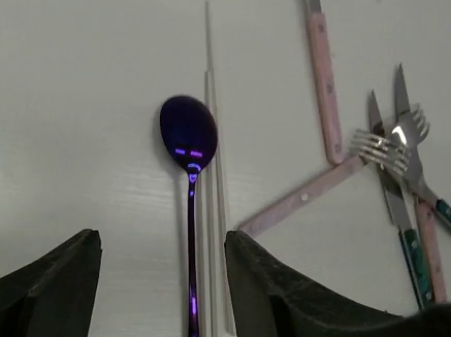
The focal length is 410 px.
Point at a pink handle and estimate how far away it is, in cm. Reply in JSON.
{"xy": [321, 56], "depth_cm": 29.8}
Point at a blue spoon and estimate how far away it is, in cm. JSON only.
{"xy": [188, 128], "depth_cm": 25.4}
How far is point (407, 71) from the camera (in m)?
0.342
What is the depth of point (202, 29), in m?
0.274
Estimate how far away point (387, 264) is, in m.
0.327
